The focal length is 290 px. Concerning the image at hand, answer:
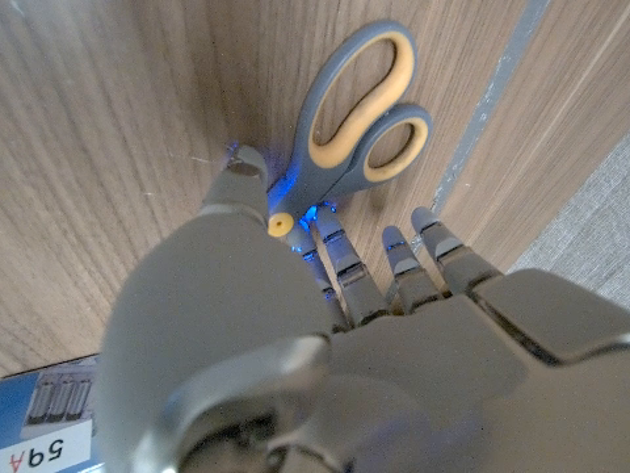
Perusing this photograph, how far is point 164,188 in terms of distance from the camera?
14.7 cm

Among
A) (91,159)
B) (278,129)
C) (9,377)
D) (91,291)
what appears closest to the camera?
(91,159)

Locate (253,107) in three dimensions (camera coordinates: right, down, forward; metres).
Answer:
(-0.027, -0.054, 0.138)

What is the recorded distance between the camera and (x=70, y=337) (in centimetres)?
18.9

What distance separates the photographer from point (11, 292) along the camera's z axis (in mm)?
153

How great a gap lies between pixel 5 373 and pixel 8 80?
171 mm

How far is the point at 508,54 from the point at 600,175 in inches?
11.30

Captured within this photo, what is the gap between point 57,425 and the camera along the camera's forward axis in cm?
18.0

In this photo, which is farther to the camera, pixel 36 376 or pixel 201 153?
pixel 36 376

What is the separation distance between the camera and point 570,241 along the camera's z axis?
14.79 inches

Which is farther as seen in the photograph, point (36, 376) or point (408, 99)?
point (36, 376)

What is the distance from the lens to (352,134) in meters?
0.157

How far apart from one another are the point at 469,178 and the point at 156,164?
0.232 meters

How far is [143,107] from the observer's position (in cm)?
12.2

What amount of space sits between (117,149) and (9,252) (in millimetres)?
67

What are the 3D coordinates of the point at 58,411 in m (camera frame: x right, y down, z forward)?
(-0.151, 0.096, 0.185)

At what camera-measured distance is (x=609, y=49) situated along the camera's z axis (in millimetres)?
207

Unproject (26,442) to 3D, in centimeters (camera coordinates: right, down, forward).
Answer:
(-15.7, 10.4, 17.3)

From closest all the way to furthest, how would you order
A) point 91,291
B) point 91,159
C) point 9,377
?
point 91,159, point 91,291, point 9,377

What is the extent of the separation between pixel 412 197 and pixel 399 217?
0.019 metres

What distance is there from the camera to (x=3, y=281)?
0.148 meters

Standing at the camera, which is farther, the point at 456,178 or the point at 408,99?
the point at 456,178

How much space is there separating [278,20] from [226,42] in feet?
0.073
